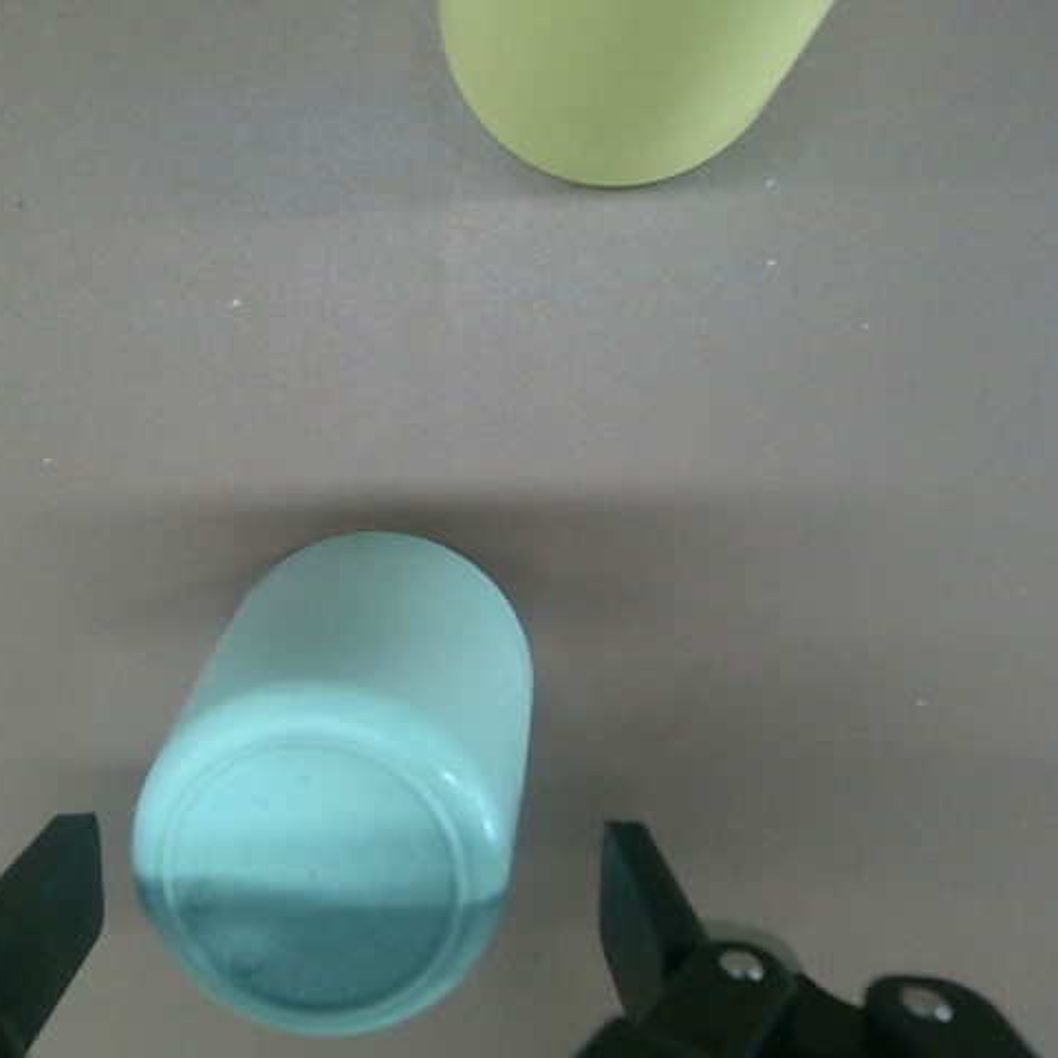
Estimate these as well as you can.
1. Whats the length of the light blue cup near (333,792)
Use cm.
roughly 9.8 cm
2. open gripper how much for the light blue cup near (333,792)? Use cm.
roughly 5.4 cm
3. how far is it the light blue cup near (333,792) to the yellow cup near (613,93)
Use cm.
roughly 12.2 cm
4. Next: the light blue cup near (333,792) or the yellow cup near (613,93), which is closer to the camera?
the light blue cup
